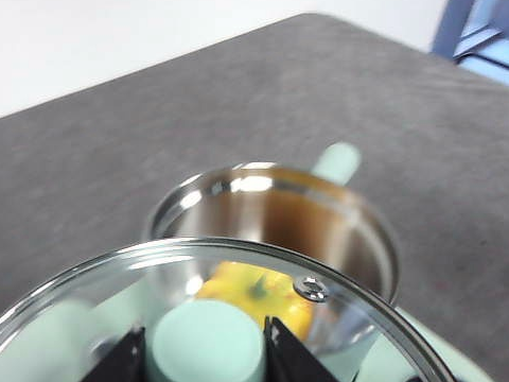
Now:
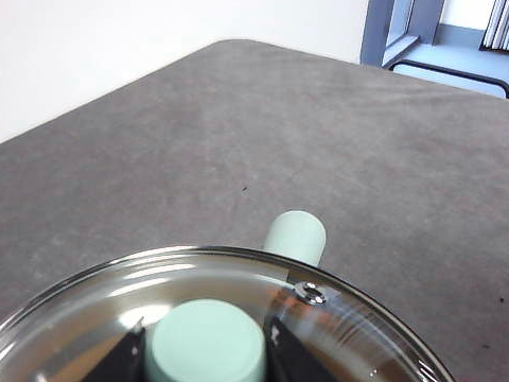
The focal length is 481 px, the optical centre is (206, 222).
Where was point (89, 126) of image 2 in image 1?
[189, 73]
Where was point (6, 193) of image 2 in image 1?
[127, 114]
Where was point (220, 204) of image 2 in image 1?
[285, 146]
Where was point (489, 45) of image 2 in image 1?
out of view
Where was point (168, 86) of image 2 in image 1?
[254, 48]
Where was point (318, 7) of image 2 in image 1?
out of view
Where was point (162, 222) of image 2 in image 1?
[241, 152]
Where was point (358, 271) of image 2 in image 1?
[382, 207]
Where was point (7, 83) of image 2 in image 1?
[134, 29]
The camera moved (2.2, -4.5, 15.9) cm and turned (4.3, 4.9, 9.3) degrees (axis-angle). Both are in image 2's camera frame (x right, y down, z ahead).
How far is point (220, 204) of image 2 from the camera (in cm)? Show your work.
Same point in image 1: (285, 146)
Lens distortion: small
With the camera's turn undone = (285, 146) rotated by (-4.3, -4.9, -9.3) degrees = (233, 175)
Parallax in y = 175 - 204 = -29 px
Pixels from centre = 175 - 222 = -47 px
Depth = (focal length * move down - pixels from centre * move ahead) / parallax = (481 * (-4.5) - (-47) * 15.9) / (-29) = (-2164.5 - (-747.3)) / (-29) = -1417.2 / (-29) = 48.9 cm
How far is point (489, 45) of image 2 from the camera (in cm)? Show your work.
Same point in image 1: out of view, so can't triangulate
Estimated depth ≈ 276.8 cm
